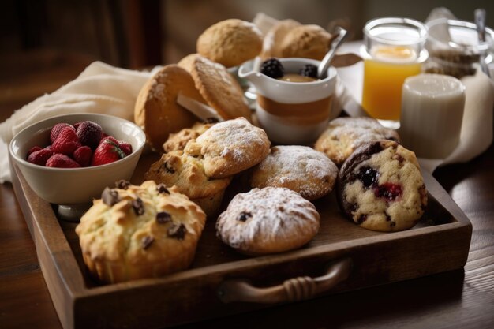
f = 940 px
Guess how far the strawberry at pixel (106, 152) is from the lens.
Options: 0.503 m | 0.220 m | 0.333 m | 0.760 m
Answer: 0.760 m
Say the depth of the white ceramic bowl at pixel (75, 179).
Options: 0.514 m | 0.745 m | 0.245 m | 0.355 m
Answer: 0.745 m
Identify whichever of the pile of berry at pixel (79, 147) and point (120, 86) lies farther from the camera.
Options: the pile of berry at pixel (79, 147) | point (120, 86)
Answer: point (120, 86)
